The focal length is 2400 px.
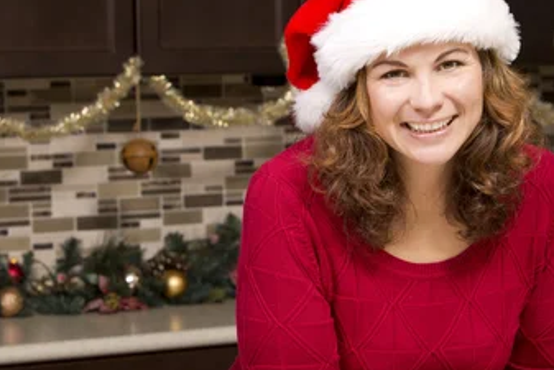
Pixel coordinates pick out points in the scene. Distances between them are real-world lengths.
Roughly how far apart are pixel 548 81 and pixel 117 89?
162 centimetres

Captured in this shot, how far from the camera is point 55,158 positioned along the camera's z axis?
6046 millimetres

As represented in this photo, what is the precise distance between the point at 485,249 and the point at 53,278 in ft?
8.02

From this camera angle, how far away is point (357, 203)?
336cm

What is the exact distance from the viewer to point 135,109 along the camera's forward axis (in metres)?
6.11

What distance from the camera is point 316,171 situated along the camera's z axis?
3.42 metres

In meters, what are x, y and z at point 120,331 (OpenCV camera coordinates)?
(-0.34, 0.32, 5.26)

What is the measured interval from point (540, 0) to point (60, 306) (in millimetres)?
1377

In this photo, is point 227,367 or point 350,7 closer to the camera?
point 350,7

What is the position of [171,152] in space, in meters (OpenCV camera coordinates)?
(-0.27, -0.09, 6.24)

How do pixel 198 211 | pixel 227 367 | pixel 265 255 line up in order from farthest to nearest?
pixel 198 211 → pixel 227 367 → pixel 265 255

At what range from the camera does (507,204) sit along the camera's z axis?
349 centimetres

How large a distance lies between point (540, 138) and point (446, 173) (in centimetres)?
19

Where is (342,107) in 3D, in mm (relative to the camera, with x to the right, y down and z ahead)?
(96, -113, 3502)

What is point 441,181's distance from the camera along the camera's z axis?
140 inches

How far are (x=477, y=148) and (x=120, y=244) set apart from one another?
253 centimetres

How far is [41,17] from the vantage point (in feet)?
17.4

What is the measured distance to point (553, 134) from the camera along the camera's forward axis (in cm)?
677

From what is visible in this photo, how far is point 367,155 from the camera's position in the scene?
3408mm

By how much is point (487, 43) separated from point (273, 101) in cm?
260

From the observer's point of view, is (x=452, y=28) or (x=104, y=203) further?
(x=104, y=203)

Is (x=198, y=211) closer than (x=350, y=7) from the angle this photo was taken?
No

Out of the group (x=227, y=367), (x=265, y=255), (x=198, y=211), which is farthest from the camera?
(x=198, y=211)
